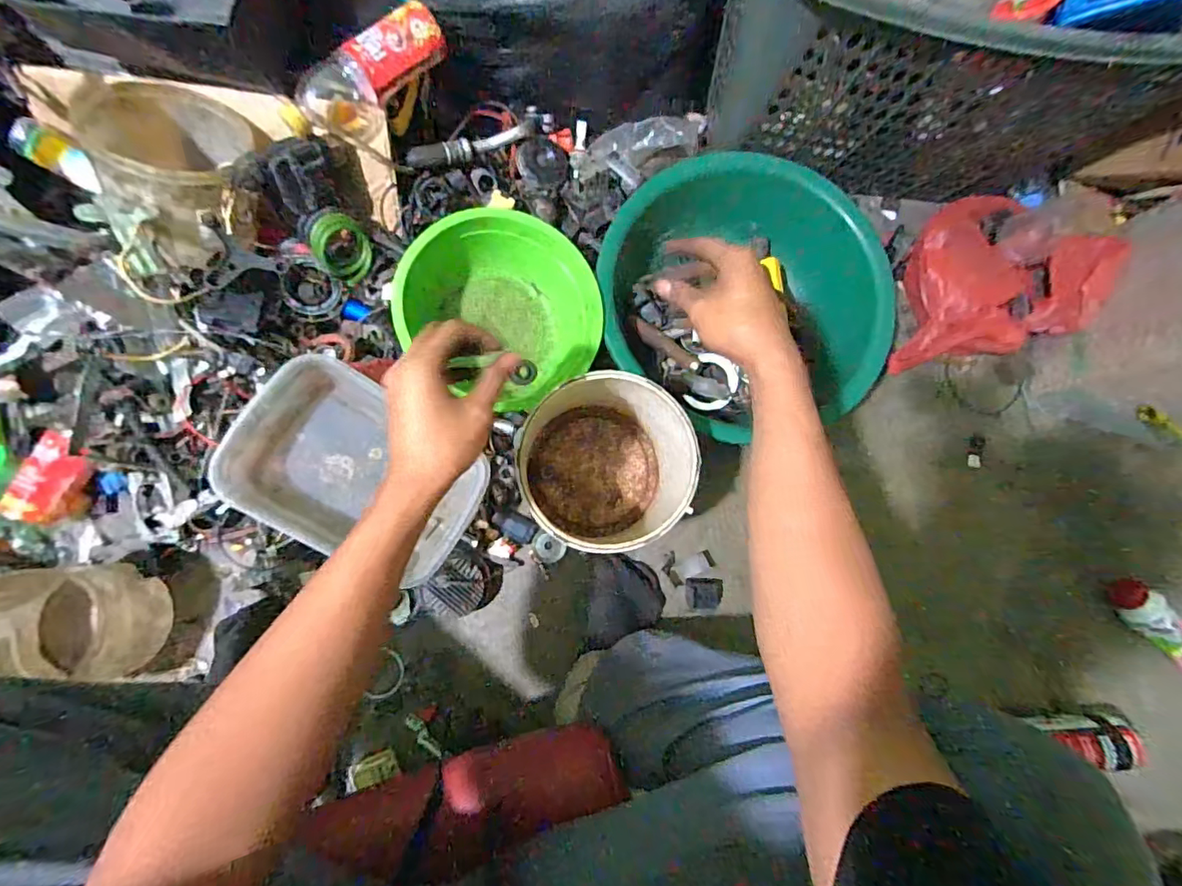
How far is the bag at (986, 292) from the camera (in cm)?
68.9
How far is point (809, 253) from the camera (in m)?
0.62
